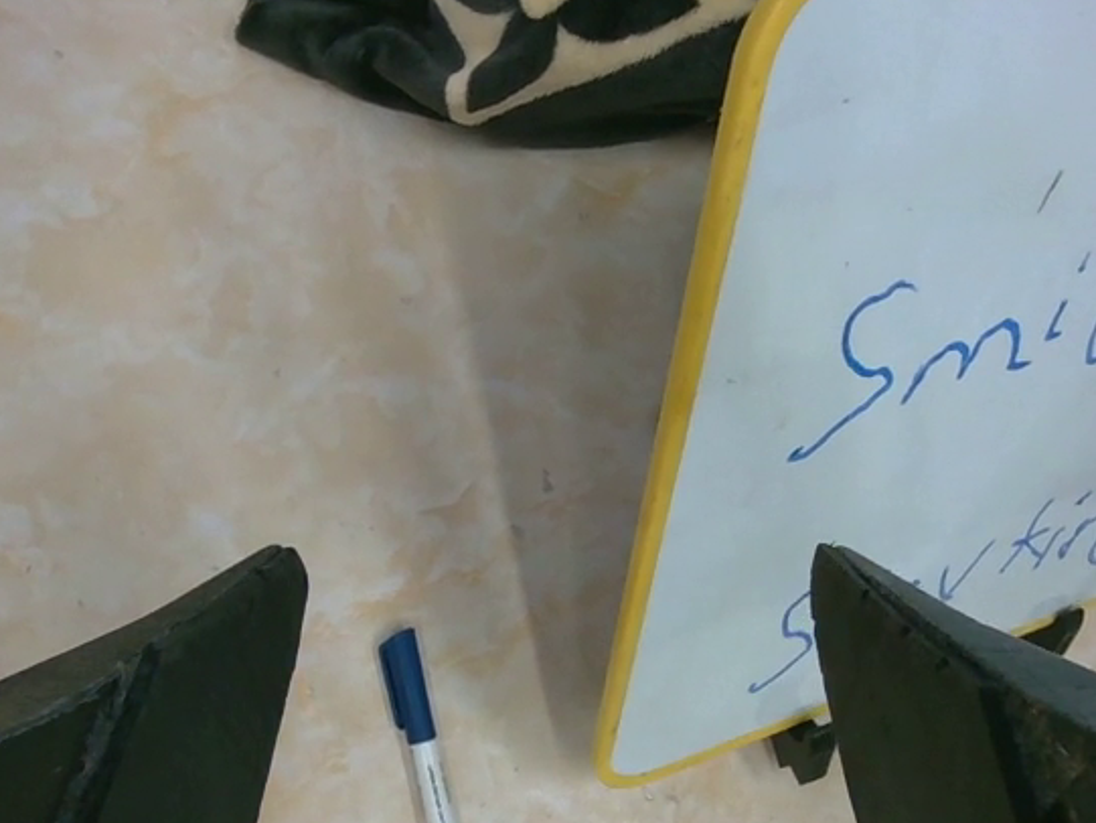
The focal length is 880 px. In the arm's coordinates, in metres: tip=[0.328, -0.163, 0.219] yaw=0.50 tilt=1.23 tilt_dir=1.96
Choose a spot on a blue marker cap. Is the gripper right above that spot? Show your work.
Blue marker cap: at (400, 649)
Spot straight below the gripper: (393, 678)
Gap right in the picture: about 0.001 m
Gap up in the picture: about 0.011 m
Picture right, in the arm's axes = (cos(yaw), sin(yaw)) = (cos(0.50), sin(0.50)) = (0.878, 0.479)
Picture up, in the arm's axes = (-sin(yaw), cos(yaw)) = (-0.479, 0.878)
Move = gap right * picture right + gap up * picture up = 0.001 * (0.878, 0.479) + 0.011 * (-0.479, 0.878) = (-0.004, 0.010) m
Target = tip + move = (0.328, -0.163) + (-0.004, 0.010) = (0.324, -0.153) m
Length of the move = sqrt((-0.004)^2 + 0.010^2) = 0.011 m
Lined up (within 0.02 m)? 0.011 < 0.02, so yes
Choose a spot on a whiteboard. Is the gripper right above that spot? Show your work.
Whiteboard: at (1044, 272)
Spot straight below the gripper: (393, 678)
Gap right in the picture: about 0.147 m
Gap up in the picture: about 0.098 m
Picture right, in the arm's axes = (cos(yaw), sin(yaw)) = (cos(0.50), sin(0.50)) = (0.878, 0.479)
Picture up, in the arm's axes = (-sin(yaw), cos(yaw)) = (-0.479, 0.878)
Move = gap right * picture right + gap up * picture up = 0.147 * (0.878, 0.479) + 0.098 * (-0.479, 0.878) = (0.082, 0.156) m
Target = tip + move = (0.328, -0.163) + (0.082, 0.156) = (0.410, -0.007) m
Length of the move = sqrt(0.082^2 + 0.156^2) = 0.176 m
Lined up (within 0.02 m)? 0.176 >= 0.02, so no
